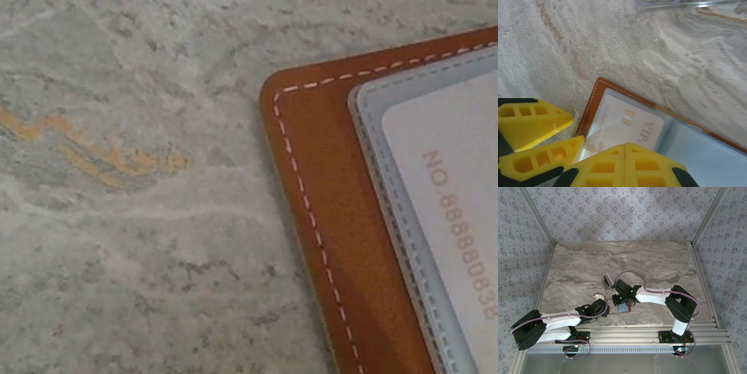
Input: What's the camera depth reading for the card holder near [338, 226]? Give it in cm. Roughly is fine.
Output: 10
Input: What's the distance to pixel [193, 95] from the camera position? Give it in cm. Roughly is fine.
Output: 10
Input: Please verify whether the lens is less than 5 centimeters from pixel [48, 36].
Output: No
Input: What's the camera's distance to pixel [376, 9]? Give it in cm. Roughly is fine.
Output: 11
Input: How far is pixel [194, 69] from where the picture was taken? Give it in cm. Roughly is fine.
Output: 10
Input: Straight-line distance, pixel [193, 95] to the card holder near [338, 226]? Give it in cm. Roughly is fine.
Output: 3
